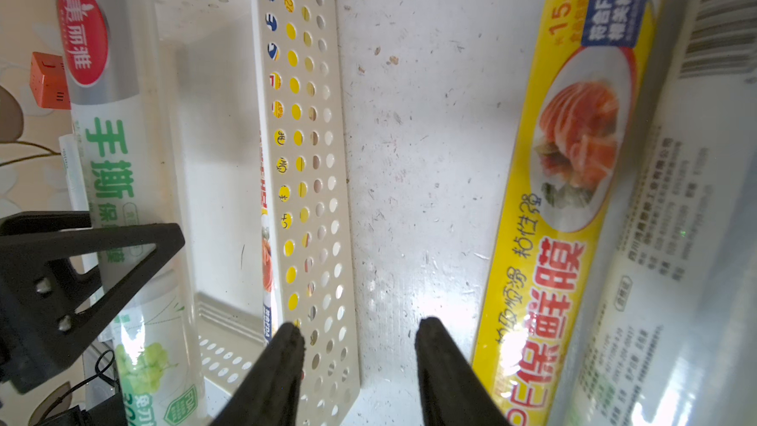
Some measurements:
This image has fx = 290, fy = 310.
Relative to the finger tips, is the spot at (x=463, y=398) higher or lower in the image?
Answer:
lower
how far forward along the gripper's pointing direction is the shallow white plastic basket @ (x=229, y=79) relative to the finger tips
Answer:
roughly 219 millimeters
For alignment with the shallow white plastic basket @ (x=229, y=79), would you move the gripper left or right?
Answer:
left
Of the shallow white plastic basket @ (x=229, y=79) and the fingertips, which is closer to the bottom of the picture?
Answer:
the fingertips
